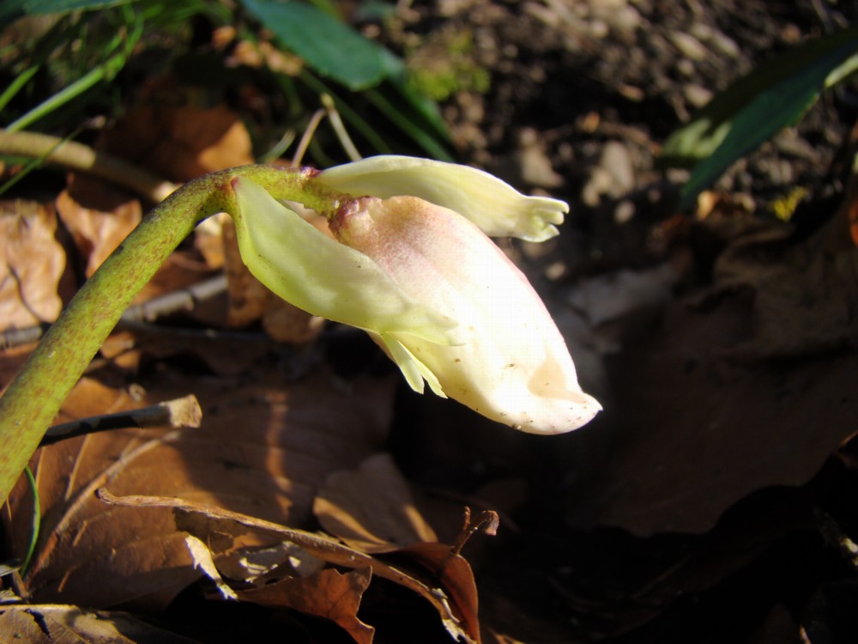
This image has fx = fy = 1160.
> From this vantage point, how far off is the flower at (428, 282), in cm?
13.0 cm
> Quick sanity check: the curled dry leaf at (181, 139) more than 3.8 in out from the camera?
Yes
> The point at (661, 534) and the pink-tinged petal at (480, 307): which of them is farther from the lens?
The point at (661, 534)
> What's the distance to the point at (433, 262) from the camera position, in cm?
13.1 cm
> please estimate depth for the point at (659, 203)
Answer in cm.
23.0 cm
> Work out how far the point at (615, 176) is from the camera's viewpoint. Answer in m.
0.233 m
